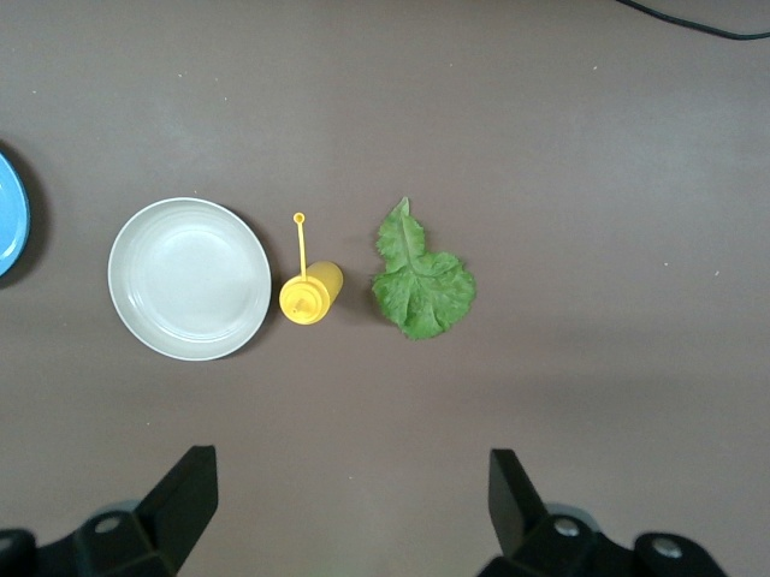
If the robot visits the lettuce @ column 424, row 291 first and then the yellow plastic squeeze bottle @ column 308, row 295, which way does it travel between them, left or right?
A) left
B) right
A) left
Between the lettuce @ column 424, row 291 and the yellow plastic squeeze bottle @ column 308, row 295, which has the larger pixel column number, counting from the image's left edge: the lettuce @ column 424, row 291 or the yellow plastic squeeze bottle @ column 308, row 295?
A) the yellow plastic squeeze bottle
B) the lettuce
B) the lettuce
